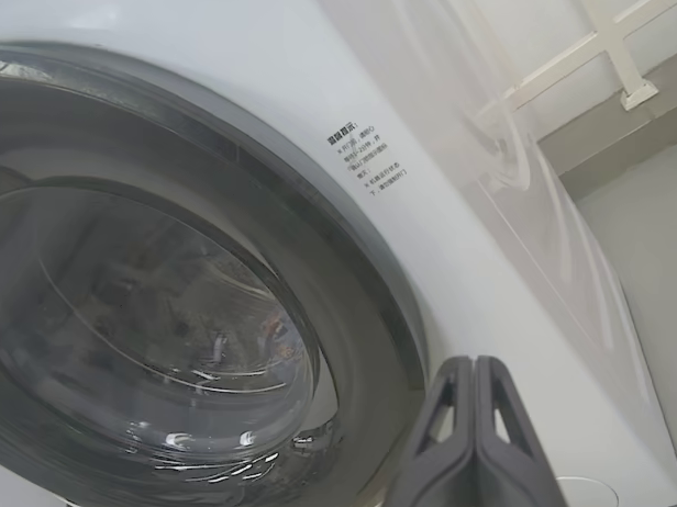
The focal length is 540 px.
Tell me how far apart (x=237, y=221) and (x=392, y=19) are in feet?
0.609

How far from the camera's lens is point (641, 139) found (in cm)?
92.0

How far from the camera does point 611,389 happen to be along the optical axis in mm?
397

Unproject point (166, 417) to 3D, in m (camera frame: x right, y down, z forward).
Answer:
(-0.167, 0.163, 0.563)

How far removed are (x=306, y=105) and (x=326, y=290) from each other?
114 millimetres

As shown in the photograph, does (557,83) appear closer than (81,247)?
No

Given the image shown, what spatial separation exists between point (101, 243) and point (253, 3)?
0.280m

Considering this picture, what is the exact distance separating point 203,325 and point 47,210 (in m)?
0.160

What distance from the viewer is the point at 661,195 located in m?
0.847

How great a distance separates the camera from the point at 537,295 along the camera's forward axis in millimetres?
363

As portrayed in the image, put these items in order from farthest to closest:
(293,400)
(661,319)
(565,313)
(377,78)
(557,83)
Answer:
(557,83) → (661,319) → (293,400) → (565,313) → (377,78)

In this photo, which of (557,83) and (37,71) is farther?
(557,83)

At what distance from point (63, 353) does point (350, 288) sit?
0.343 m

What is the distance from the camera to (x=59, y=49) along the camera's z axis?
1.091 ft

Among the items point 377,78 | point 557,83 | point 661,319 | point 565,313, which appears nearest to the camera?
point 377,78

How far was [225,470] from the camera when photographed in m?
0.515

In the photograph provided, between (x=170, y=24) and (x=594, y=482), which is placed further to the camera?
(x=594, y=482)

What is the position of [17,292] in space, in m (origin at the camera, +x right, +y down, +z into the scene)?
(-0.273, 0.035, 0.520)

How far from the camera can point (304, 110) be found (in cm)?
32.7

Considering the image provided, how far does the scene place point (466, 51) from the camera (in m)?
0.561

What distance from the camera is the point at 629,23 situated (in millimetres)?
907

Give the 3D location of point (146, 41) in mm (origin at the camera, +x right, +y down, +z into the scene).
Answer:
(-105, -118, 329)

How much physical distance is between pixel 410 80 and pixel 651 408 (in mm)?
410
